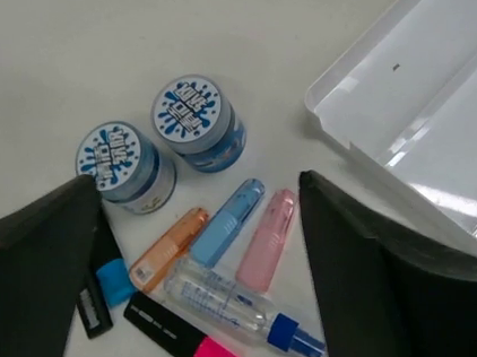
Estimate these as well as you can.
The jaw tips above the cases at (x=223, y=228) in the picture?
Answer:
Yes.
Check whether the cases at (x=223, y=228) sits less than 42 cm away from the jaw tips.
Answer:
Yes.
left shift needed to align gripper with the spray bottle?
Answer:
No.
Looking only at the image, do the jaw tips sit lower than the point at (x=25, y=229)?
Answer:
No.
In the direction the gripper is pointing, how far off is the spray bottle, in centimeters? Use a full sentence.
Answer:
The gripper's remaining advance to be level with the spray bottle is 3.0 cm.
